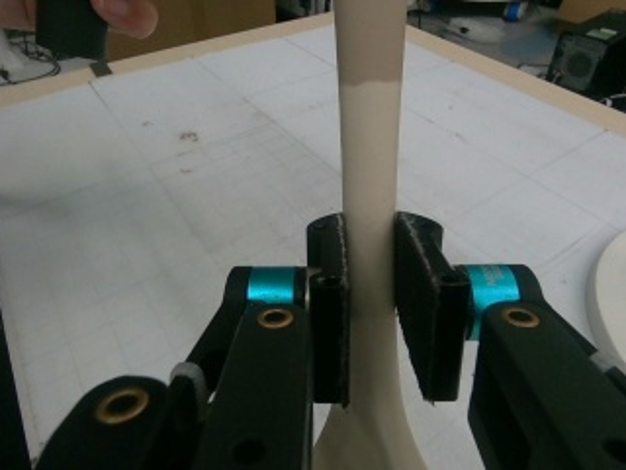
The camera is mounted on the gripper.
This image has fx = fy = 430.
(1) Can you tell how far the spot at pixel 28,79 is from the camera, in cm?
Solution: 174.8
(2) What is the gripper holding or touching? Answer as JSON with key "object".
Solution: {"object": "tall cream-coloured object with a narrow stem and flared base"}
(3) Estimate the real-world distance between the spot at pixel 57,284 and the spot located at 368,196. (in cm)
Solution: 25.3
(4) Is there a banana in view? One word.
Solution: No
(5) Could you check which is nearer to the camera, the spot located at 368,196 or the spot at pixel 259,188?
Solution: spot located at 368,196
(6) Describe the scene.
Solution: A black gripper with bright blue parts has its two jaws around a tall, cream-coloured object that flares at the bottom. Beneath it is a white, marked surface with a light wood-coloured edge. Part of a person's hand shows at the top left, and dark equipment and cables are visible in the background.
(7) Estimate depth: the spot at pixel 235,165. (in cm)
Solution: 36.4
